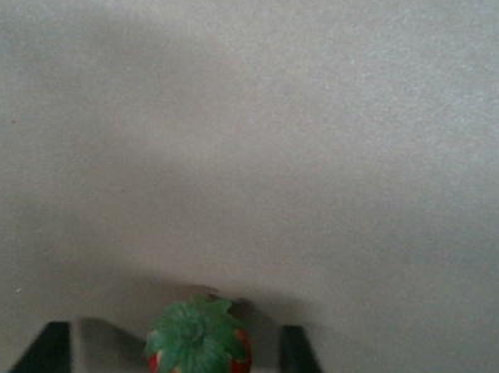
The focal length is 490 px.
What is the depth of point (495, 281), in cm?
15.3
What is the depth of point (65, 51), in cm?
14.0
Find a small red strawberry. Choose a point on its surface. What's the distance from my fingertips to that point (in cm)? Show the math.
Where the fingertips would meet: at (175, 362), depth ≈ 16.4 cm
Small red strawberry: at (197, 343), depth ≈ 13.7 cm
Forward = object depth - fingertip depth = 13.7 - 16.4 = -2.7 cm
Right of the fingertips ≈ 0.8 cm
Down from the fingertips ≈ -1.6 cm
Total distance = sqrt(forward^2 + right^2 + down^2) = sqrt((-2.7)^2 + 0.8^2 + (-1.6)^2) = 3.2 cm
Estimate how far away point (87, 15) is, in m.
0.138
